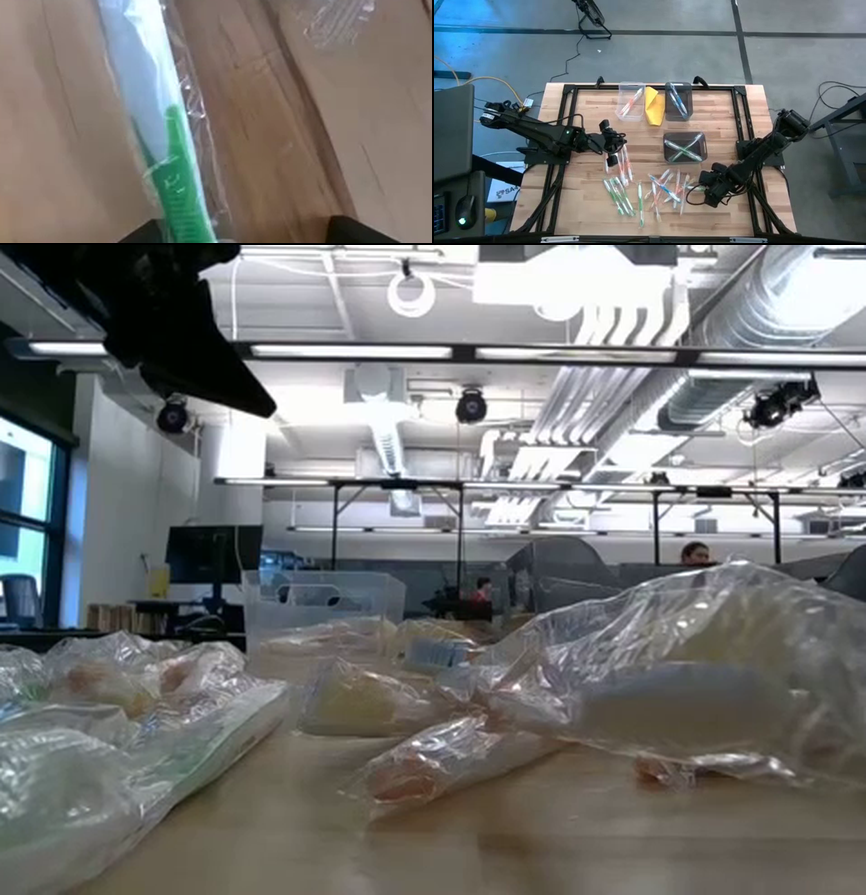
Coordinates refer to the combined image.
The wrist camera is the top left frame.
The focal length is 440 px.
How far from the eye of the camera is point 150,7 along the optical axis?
3.87 inches

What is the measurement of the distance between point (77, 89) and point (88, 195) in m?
0.027

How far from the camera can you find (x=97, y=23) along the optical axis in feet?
0.354

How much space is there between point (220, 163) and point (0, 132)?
58 mm

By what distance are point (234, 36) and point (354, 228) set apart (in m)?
0.052

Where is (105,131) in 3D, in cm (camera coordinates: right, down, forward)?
(-2.8, 0.3, 10.9)

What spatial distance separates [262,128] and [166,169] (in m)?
0.025

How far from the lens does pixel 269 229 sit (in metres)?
0.105

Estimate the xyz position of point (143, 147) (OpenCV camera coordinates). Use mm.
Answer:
(-16, 6, 98)

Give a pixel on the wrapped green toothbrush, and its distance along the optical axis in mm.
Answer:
(180,198), 97 mm

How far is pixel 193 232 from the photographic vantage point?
9.8cm

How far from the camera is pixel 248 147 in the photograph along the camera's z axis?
4.14 inches

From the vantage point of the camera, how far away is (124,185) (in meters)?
0.109

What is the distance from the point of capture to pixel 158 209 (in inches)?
4.26

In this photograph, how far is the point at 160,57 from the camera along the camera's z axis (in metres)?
0.098
